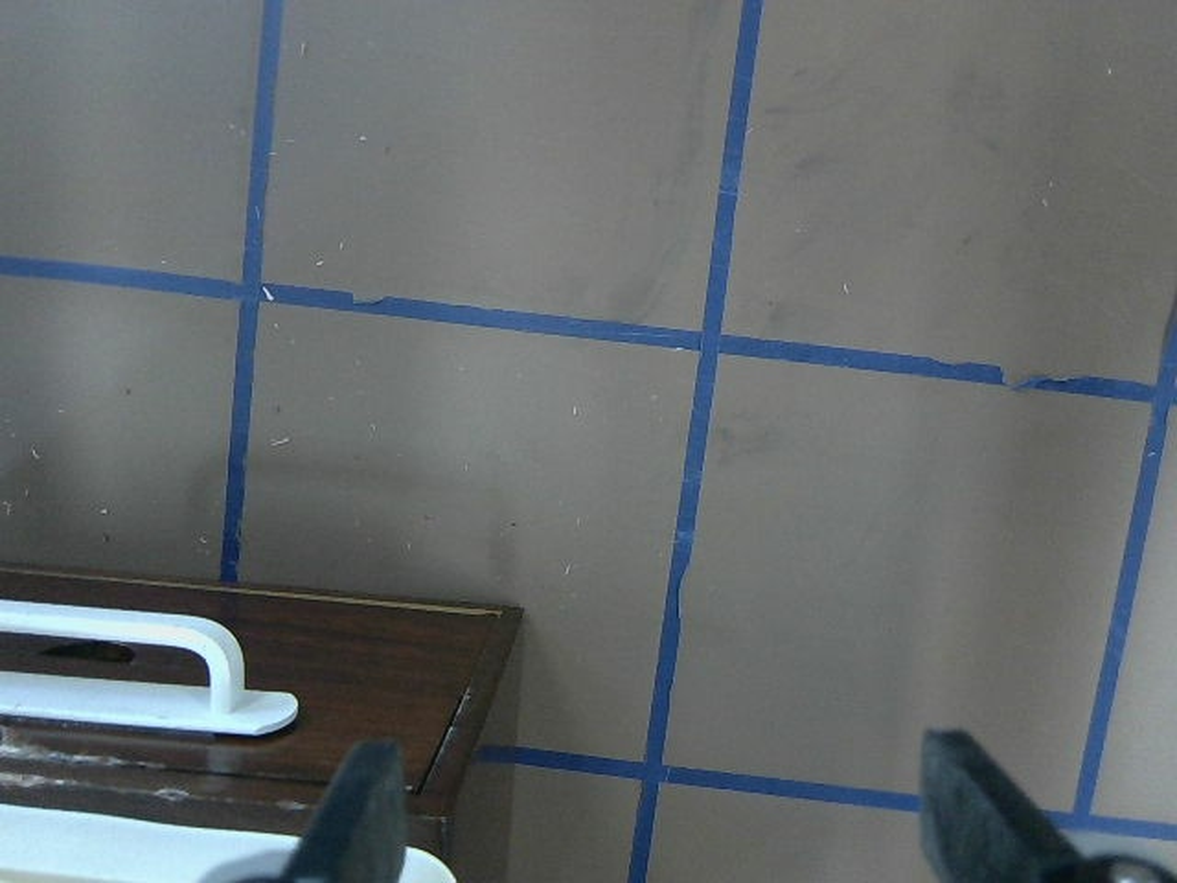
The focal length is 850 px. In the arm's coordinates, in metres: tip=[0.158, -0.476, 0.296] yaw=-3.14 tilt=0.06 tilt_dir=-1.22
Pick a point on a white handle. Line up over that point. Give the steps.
White handle: at (227, 707)
Going straight down, the gripper lands at: (631, 525)
Offset right in the picture ≈ -0.149 m
Offset up in the picture ≈ -0.042 m
Picture right, in the arm's axes = (cos(yaw), sin(yaw)) = (cos(-3.14), sin(-3.14)) = (-1.000, -0.002)
Picture up, in the arm's axes = (-sin(yaw), cos(yaw)) = (0.002, -1.000)
Move = offset right × picture right + offset up × picture up = -0.149 × (-1.000, -0.002) + (-0.042) × (0.002, -1.000) = (0.149, 0.042) m
New position = tip + move = (0.158, -0.476) + (0.149, 0.042) = (0.307, -0.434) m
Distance to move = √(0.149² + 0.042²) = 0.155 m
Lined up already (within 0.02 m)? 0.155 ≥ 0.02, so no
